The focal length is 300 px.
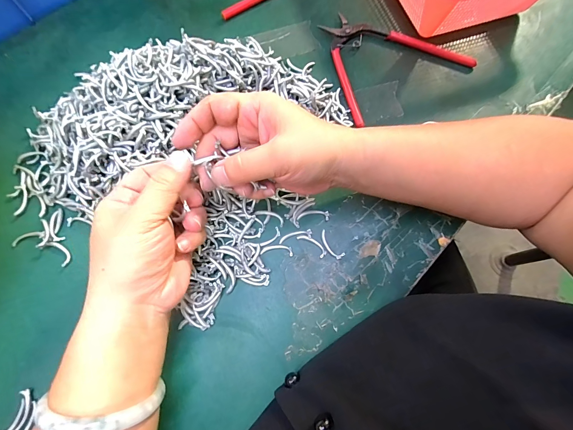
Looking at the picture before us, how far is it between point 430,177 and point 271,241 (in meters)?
0.142

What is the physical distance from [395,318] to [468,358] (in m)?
0.053

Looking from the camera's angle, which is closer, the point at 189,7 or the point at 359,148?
the point at 359,148

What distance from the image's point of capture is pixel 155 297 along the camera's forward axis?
19.2 centimetres

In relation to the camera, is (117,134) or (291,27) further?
(291,27)

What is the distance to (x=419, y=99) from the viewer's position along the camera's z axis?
0.316 m

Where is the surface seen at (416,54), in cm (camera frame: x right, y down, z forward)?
(14.6, -18.0, 33.0)

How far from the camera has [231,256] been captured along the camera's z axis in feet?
0.865

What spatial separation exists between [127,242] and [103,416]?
98 mm

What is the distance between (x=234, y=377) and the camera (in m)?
0.236

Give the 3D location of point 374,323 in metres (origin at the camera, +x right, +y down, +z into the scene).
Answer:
(0.065, 0.081, 0.217)

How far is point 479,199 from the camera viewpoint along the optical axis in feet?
0.740

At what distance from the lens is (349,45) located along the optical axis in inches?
13.10

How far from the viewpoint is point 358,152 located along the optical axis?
21.4 cm

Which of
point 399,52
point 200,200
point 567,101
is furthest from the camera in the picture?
point 567,101

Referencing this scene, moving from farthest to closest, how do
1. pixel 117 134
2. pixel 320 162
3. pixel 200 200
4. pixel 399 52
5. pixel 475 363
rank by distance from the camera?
1. pixel 399 52
2. pixel 117 134
3. pixel 200 200
4. pixel 320 162
5. pixel 475 363

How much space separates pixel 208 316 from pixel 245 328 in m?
0.033

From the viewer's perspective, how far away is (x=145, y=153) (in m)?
0.265

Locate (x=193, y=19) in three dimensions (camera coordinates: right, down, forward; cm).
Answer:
(-10.9, -23.0, 35.4)

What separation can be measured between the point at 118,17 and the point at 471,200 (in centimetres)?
43.1

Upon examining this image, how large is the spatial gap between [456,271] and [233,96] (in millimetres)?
431

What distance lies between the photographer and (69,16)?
1.178 ft

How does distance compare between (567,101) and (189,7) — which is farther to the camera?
(567,101)
